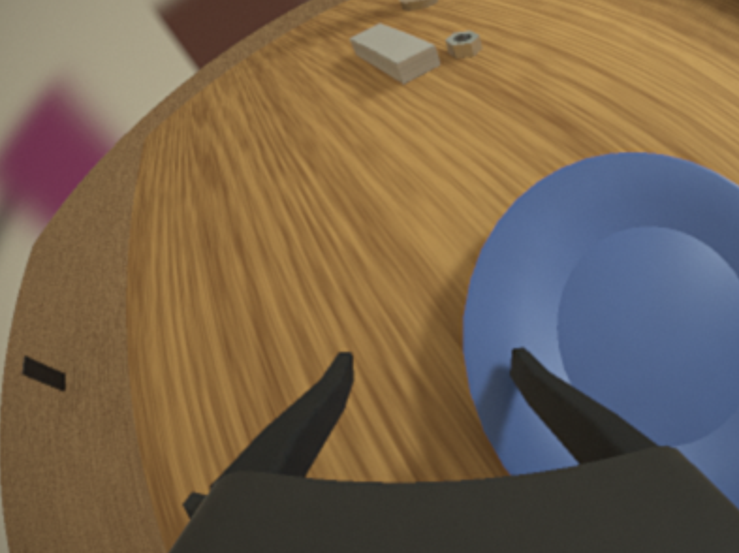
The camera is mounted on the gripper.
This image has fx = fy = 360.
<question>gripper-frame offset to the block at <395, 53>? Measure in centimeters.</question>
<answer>left: 2.3 centimeters / up: 23.1 centimeters / forward: 19.2 centimeters</answer>
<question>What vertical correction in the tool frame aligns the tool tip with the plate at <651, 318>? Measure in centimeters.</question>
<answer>up: 1.7 centimeters</answer>
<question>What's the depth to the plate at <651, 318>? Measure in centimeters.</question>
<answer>15.4 centimeters</answer>
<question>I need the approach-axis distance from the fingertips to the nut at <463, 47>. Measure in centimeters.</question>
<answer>19.4 centimeters</answer>
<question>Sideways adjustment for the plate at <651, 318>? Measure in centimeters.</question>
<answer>right: 11.6 centimeters</answer>
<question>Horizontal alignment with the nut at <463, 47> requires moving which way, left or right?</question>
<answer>right</answer>
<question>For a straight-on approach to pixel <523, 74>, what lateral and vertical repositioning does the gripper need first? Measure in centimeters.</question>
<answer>right: 9.5 centimeters / up: 20.1 centimeters</answer>
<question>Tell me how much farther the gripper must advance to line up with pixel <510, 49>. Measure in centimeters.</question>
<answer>19.4 centimeters</answer>
